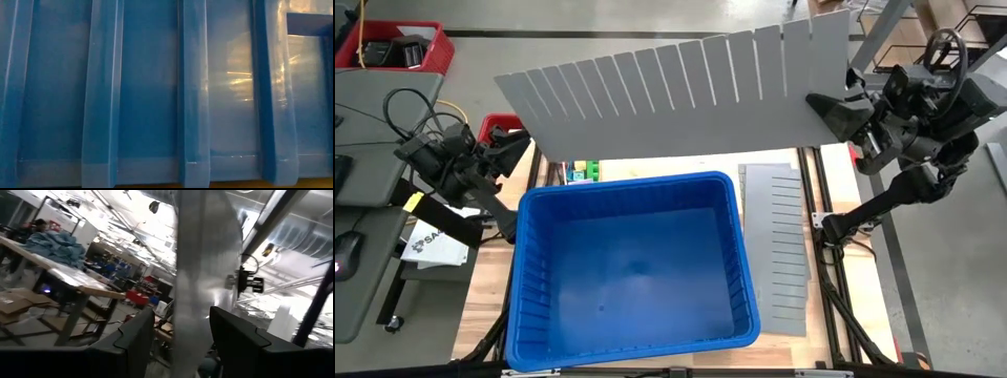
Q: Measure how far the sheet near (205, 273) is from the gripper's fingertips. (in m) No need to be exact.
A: 0.03 m.
